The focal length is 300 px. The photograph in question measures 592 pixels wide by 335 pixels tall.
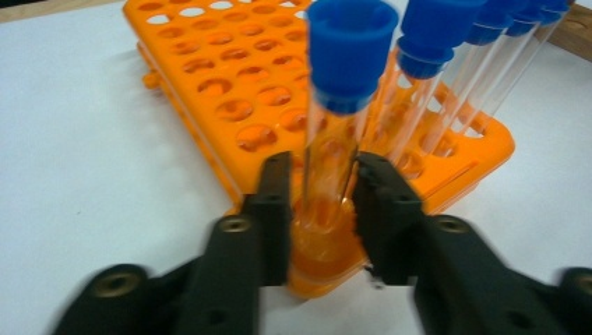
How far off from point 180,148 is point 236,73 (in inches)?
2.53

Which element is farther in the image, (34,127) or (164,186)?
(34,127)

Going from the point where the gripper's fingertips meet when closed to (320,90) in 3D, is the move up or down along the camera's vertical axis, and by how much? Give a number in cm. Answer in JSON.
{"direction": "up", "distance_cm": 2.2}

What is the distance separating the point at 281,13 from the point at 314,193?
17.7 cm

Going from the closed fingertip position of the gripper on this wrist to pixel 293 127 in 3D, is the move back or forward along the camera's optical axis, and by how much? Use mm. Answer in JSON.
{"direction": "forward", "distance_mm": 32}

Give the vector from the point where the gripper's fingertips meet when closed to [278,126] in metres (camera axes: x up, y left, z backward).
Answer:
(0.027, 0.018, -0.027)

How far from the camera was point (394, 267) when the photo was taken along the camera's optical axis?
3.09 inches

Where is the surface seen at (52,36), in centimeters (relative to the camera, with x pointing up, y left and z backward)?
(12.1, 22.5, -27.8)

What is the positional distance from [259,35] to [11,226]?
0.572 feet

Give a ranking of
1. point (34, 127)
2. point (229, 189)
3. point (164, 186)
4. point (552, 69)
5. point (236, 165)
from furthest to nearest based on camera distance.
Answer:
point (552, 69)
point (34, 127)
point (164, 186)
point (229, 189)
point (236, 165)

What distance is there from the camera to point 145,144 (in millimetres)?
197

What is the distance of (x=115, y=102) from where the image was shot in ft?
0.730

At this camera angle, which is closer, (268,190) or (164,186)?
(268,190)

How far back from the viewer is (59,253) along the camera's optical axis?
15.0 cm

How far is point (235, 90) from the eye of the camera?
6.18 inches

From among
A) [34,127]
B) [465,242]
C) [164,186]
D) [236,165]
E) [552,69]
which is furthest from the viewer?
[552,69]

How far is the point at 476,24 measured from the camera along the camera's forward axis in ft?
0.255

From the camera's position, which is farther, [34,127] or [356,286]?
[34,127]

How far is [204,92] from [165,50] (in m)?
0.046

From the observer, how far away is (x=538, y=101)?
23.7 cm

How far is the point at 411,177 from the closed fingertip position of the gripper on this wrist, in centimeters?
4.0

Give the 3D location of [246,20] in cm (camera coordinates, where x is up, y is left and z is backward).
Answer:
(10.1, 3.4, -20.7)

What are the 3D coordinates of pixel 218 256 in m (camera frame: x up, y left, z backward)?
(-0.018, 0.016, -0.062)

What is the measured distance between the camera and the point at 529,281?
0.062 m

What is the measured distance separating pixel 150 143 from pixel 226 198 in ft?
0.231

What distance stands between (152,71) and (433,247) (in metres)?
0.219

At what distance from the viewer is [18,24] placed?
0.953ft
